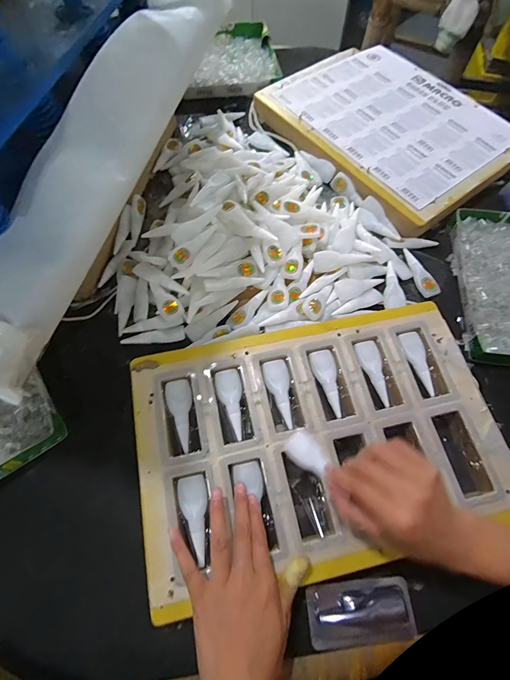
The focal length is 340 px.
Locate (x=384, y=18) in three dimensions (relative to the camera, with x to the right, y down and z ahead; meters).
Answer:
(0.532, -1.320, 1.391)

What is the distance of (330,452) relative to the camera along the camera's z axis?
38.7cm

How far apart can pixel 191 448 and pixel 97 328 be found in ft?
0.755

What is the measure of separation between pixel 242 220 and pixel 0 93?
0.298m

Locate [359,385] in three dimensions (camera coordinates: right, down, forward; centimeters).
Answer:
(13.0, 5.6, 42.0)

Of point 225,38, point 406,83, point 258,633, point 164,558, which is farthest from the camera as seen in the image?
point 225,38

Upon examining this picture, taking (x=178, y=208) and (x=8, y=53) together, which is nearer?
(x=8, y=53)

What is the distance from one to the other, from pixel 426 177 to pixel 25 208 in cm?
57.8

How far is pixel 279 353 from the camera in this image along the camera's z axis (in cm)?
43.5

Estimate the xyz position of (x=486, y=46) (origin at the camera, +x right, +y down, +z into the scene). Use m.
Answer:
(1.261, -1.598, 1.842)

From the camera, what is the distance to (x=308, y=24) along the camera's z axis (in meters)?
1.861

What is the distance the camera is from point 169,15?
0.487 meters

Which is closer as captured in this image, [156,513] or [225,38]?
[156,513]

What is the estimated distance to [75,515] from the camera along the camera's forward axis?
0.450 meters

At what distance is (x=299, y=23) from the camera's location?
1.863 meters

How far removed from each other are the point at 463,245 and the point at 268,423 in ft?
1.393

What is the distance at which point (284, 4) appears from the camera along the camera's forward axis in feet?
5.933

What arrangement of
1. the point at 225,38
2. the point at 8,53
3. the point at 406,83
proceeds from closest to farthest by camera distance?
the point at 8,53, the point at 406,83, the point at 225,38

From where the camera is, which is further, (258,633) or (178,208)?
(178,208)

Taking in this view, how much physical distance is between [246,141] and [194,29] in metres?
0.176

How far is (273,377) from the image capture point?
1.399ft

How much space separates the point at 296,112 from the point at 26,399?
25.61 inches

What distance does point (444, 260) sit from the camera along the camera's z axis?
1.807 feet
